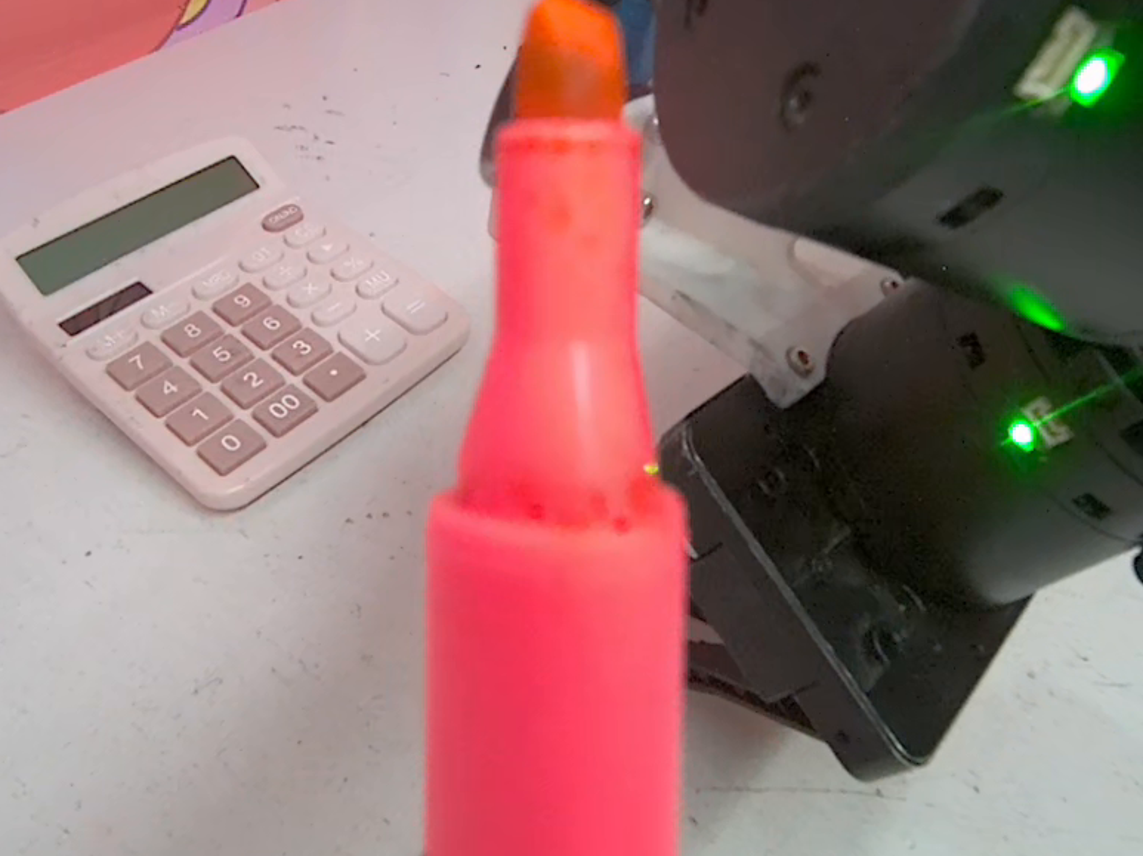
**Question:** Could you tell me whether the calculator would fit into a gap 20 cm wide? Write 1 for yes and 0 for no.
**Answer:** 1

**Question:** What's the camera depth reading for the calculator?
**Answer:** About 35.9 cm

